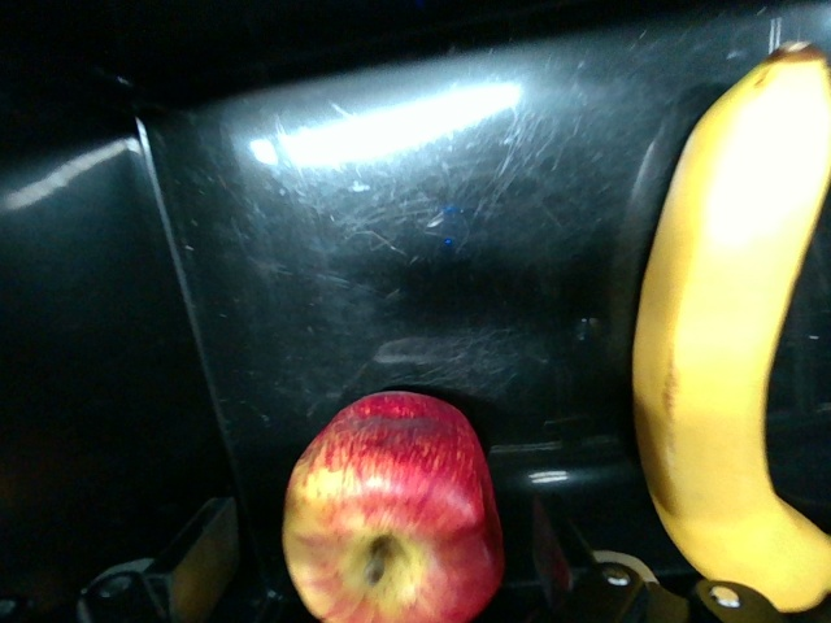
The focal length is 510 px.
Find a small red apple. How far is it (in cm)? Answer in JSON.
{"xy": [394, 512], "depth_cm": 13.7}
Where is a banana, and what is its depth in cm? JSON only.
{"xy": [722, 352], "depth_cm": 14.6}
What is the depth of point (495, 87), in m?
0.167
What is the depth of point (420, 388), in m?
0.196
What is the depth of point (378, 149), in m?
0.175
